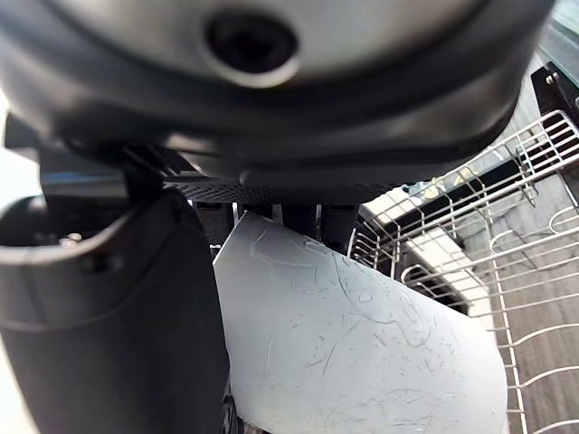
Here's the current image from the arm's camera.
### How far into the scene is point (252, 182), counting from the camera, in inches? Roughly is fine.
The camera is separated from point (252, 182) by 3 in.

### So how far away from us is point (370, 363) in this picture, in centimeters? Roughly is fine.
The camera sees point (370, 363) at a depth of 9 cm.

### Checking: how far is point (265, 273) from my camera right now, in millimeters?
Along the camera's viewing axis, point (265, 273) is 95 mm out.

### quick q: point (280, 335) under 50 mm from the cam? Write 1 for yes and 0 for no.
0

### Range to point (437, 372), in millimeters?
The distance between the lens and point (437, 372) is 97 mm.

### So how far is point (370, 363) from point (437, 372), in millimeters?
A string stretched from point (370, 363) to point (437, 372) would measure 27 mm.

